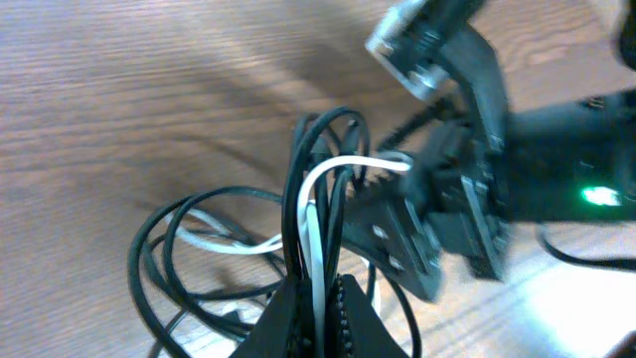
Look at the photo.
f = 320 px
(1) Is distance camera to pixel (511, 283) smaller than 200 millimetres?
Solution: no
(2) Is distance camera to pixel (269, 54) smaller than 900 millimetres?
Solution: yes
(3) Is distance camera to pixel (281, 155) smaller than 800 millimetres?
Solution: yes
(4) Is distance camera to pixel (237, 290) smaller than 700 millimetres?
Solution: yes
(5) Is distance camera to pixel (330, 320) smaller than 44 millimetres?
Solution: no
